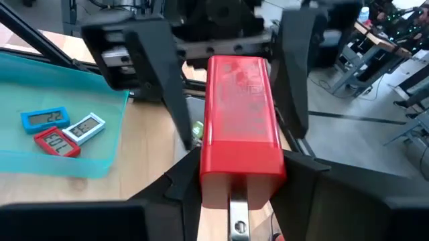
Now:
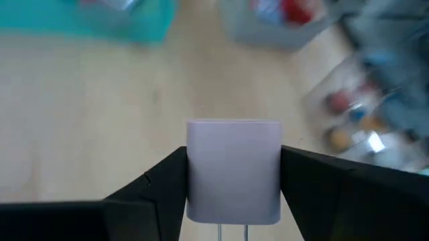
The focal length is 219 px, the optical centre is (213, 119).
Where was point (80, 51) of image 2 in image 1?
[9, 190]
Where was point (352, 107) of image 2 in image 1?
out of view
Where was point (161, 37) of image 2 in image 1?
[100, 174]
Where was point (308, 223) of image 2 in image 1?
on the gripper
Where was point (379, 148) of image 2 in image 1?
out of view
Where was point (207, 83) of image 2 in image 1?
hidden
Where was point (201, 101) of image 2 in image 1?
out of view
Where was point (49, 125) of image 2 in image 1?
out of view
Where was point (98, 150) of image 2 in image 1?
out of view
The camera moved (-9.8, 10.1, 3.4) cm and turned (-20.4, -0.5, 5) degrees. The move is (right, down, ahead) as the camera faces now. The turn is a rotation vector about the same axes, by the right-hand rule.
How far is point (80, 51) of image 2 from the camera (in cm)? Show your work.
Same point in image 1: (9, 190)
Lens distortion: small
Without the rotation = (9, 190) rotated by (20.4, 0.5, -5) degrees = (28, 126)
Parallax in y = 126 - 51 = 75 px
Pixels from centre = 126 - 119 = 7 px
Depth = (focal length * move down - pixels from centre * move ahead) / parallax = (219 * 10.1 - 7 * 3.4) / 75 = (2211.9 - 23.8) / 75 = 2188.1 / 75 = 29.2 cm
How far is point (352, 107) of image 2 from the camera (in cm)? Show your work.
Same point in image 1: out of view, so can't triangulate
Depth ~ 39.1 cm
